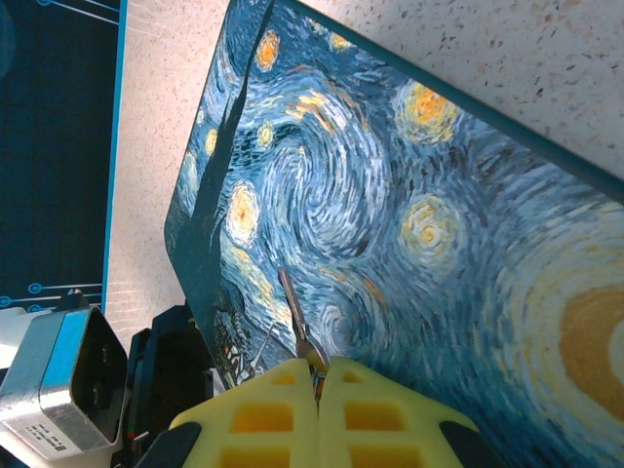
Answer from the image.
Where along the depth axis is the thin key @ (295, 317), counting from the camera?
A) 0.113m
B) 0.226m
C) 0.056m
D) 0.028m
A) 0.113m
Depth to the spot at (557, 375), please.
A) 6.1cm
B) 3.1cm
A) 6.1cm
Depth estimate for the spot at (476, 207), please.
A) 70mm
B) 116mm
A) 70mm
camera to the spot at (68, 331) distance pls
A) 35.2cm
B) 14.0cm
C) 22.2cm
B) 14.0cm
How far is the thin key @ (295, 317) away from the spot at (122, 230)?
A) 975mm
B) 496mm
B) 496mm
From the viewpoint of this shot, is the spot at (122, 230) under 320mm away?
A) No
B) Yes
A) No
